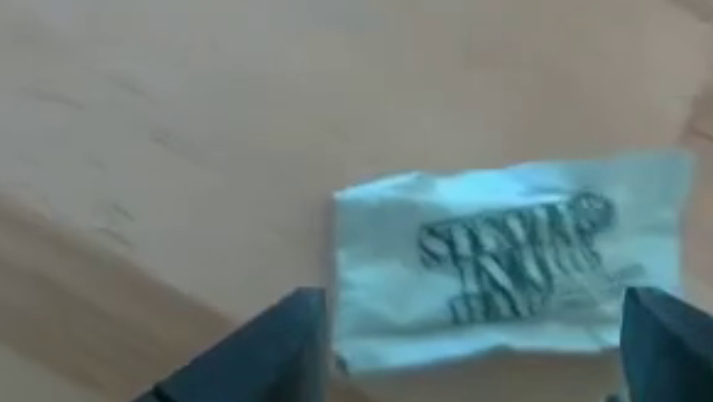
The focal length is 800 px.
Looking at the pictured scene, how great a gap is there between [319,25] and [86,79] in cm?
3.7

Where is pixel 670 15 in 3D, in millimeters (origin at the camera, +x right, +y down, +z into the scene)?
(55, -32, 135)

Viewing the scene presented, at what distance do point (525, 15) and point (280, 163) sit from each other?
4.8 cm

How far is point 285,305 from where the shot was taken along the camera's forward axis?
0.098m

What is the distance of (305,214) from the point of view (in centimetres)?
12.6

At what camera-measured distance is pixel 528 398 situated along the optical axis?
0.127m

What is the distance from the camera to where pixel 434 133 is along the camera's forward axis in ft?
0.424

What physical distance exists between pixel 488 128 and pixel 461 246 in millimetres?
20

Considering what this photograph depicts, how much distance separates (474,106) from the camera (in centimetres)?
13.0

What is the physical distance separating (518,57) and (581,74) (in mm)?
11

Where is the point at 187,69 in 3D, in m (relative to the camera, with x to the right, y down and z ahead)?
(-0.026, -0.020, 0.127)

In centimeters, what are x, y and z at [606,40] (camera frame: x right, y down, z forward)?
(4.3, -2.7, 13.3)

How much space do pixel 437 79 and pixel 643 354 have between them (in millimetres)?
55

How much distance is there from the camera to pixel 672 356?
8.9cm

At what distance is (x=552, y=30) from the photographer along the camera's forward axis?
0.435ft

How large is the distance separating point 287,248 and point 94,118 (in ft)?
0.116

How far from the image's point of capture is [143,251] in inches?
4.87

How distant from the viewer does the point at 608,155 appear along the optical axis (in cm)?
13.2
